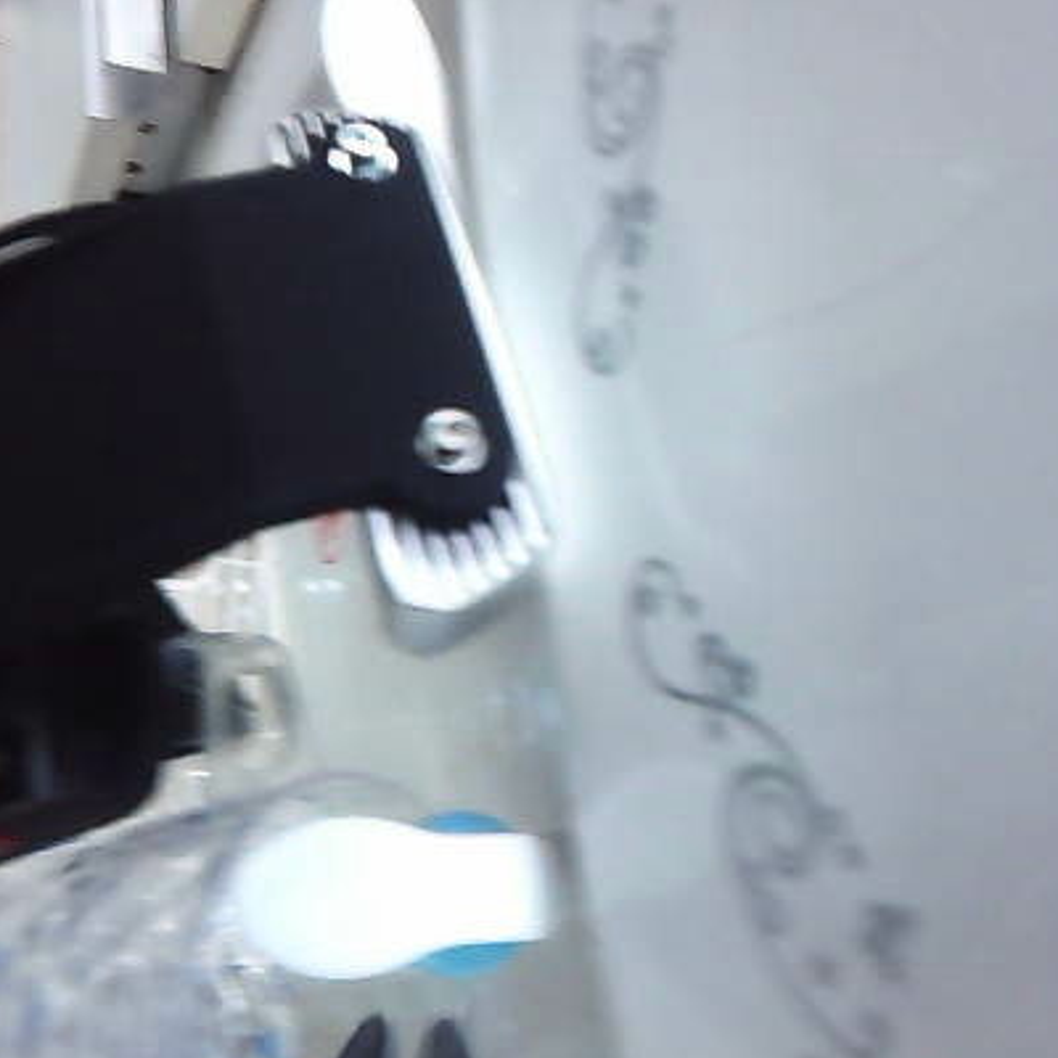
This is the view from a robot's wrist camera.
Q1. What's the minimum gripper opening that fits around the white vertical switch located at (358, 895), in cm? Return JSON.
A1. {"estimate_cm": 2.0}

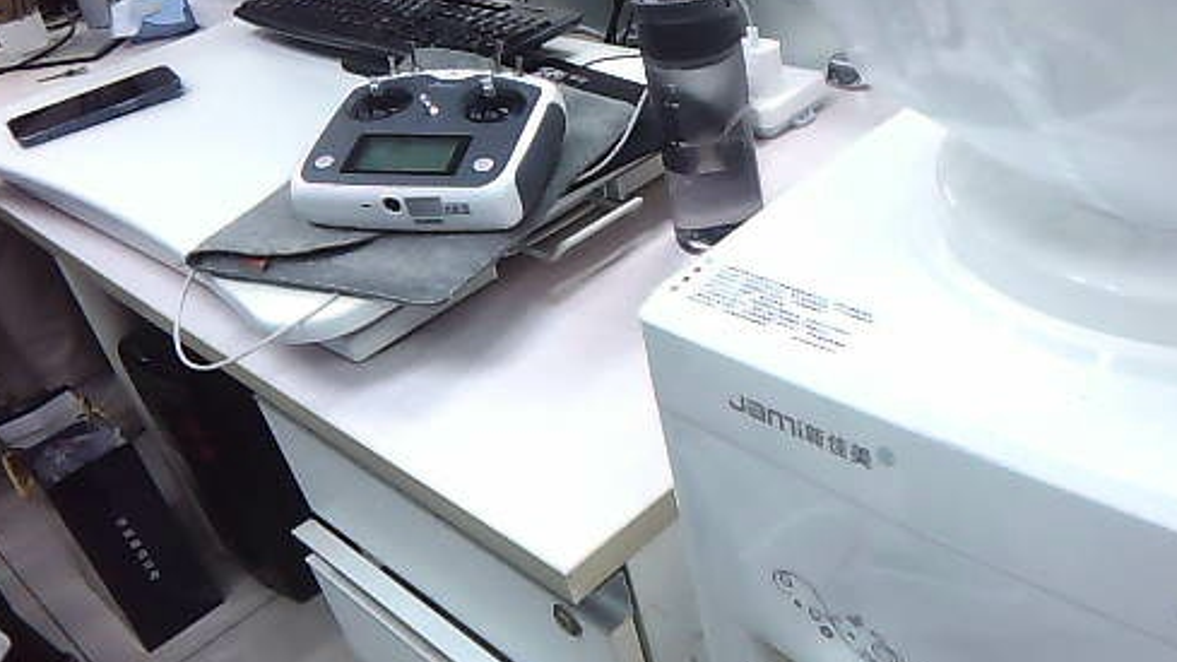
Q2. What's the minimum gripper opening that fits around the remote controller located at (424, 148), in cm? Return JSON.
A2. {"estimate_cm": 17.5}

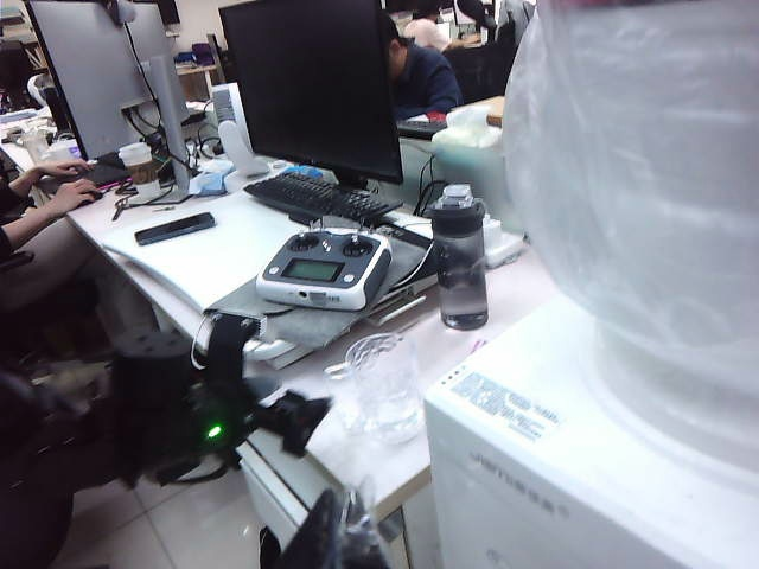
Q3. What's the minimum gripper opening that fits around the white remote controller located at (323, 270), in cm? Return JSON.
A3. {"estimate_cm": 16.8}

